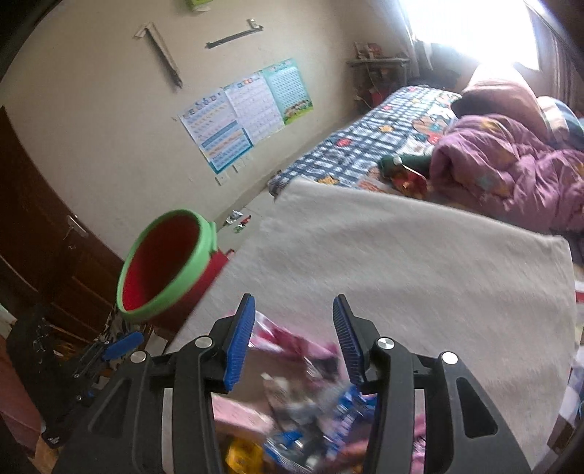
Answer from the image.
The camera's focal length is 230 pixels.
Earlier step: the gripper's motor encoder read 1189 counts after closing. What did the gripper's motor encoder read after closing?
It read 1189 counts.
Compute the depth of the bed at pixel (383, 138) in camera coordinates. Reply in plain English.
The distance between the lens and the bed at pixel (383, 138) is 1.023 m.
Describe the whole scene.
A black two-fingered gripper is over a pale table with a jumble of pink, white, blue and yellow items near its fingers. A round container with a green outside and a red inside is on the left. Behind the table are a bed with patterned and pinkish-purple bedding and a wall with printed sheets on it.
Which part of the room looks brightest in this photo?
The upper right looks brightest, where strong light comes in behind the bed.
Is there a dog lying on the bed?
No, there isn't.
